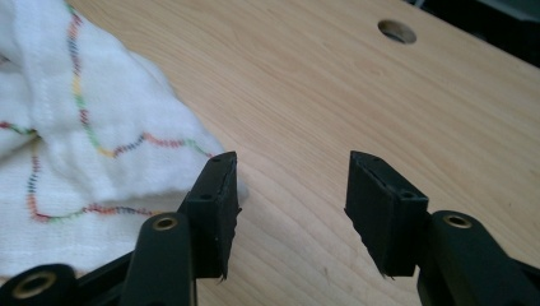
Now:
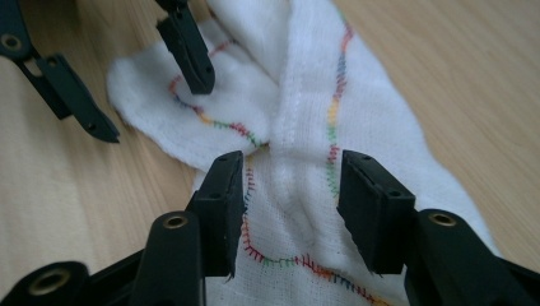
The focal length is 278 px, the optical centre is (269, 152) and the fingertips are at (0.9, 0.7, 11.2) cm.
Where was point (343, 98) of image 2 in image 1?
[82, 72]
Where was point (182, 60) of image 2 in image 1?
out of view
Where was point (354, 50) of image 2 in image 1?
[84, 31]
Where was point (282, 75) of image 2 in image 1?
[23, 69]
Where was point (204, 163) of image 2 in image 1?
out of view
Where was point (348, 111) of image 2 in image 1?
[87, 80]
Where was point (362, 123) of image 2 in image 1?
[101, 85]
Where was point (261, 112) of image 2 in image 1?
[22, 106]
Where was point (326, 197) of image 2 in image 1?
[88, 150]
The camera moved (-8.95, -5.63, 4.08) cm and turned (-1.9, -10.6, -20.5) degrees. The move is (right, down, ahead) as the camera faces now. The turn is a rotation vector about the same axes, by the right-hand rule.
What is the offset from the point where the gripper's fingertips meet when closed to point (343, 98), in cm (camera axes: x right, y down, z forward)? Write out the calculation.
Match in image 1: (82, 72)
Lens distortion: small
With the camera's turn undone = (82, 72) rotated by (1.9, 10.6, 20.5) degrees = (183, 22)
Shift in x = 183 - 343 = -160 px
Pixels from centre = 183 - 269 = -86 px
Depth = (focal length * move right - pixels from centre * move ahead) / shift = (278 * (-8.95) - (-86) * 4.08) / (-160) = (-2488.1 - (-350.88)) / (-160) = -2137.22 / (-160) = 13.4 cm
Right of the camera = (x - centre x) * depth / focal length = (343 - 269) * 13.4 / 278 = 3.6 cm
Down from the camera = (y - centre y) * depth / focal length = (98 - 152) * 13.4 / 278 = -2.6 cm
From the fingertips = (right, down, depth) - fingertips = (3.6, -2.6, 13.4) - (0.9, 0.7, 11.2) = (2.7, -3.3, 2.2) cm
Between the fingers? no
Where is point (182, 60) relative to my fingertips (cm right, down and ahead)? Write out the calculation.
Match in image 1: out of view, so can't triangulate
Depth ~ 14.4 cm
Right of the camera = (x - centre x) * depth / focal length = (182 - 269) * 14.4 / 278 = -4.5 cm
Down from the camera = (y - centre y) * depth / focal length = (60 - 152) * 14.4 / 278 = -4.8 cm
From the fingertips = (right, down, depth) - fingertips = (-4.5, -4.8, 14.4) - (0.9, 0.7, 11.2) = (-5.4, -5.5, 3.2) cm
Between the fingers? no
